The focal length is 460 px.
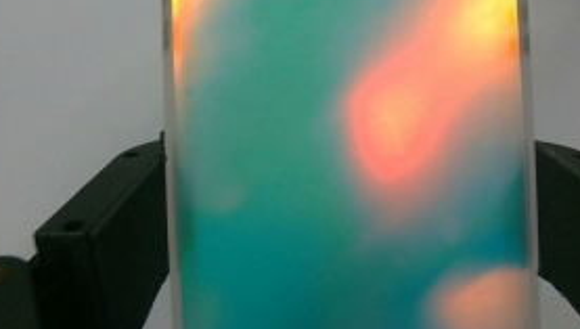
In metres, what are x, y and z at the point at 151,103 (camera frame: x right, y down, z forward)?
(-0.064, -0.029, 0.214)

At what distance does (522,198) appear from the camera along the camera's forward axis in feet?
0.256

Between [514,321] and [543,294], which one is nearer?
[514,321]

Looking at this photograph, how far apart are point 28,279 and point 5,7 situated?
249 mm

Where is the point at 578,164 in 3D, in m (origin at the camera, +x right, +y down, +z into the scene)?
(0.049, 0.000, 0.075)

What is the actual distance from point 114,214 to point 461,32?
6.4 centimetres

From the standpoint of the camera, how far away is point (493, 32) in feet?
0.252

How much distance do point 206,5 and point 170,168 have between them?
0.094 feet

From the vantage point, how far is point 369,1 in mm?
76

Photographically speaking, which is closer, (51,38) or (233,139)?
(233,139)

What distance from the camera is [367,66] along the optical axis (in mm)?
77

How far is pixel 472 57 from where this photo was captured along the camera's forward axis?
7.7cm

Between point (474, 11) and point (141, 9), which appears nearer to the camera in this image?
point (474, 11)

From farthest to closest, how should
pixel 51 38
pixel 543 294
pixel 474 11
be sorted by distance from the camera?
pixel 51 38 > pixel 543 294 > pixel 474 11

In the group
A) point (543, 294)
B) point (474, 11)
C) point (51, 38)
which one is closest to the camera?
point (474, 11)

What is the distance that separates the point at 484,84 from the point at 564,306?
120 mm

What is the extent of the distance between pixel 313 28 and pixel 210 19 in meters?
0.018

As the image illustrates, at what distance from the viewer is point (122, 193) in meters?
0.074

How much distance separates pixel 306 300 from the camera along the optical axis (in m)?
0.078

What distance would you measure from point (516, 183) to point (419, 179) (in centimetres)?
1.7

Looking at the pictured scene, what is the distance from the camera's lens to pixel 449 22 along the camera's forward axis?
3.01 inches

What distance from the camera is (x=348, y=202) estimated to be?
7.7 centimetres

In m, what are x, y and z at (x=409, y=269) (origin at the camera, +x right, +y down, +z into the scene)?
(0.020, 0.018, 0.078)
